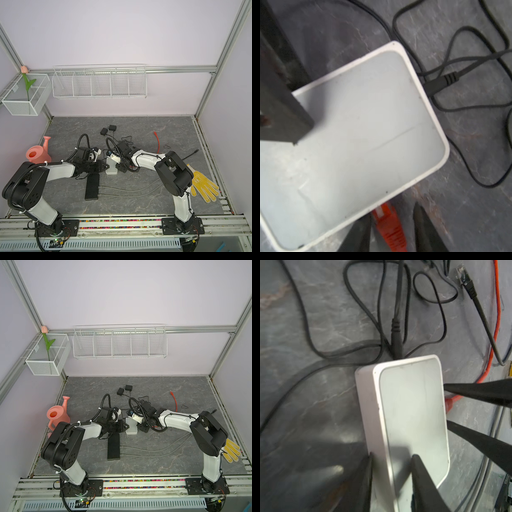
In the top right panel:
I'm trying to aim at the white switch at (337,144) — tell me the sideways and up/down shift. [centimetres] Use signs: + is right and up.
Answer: -3, 5
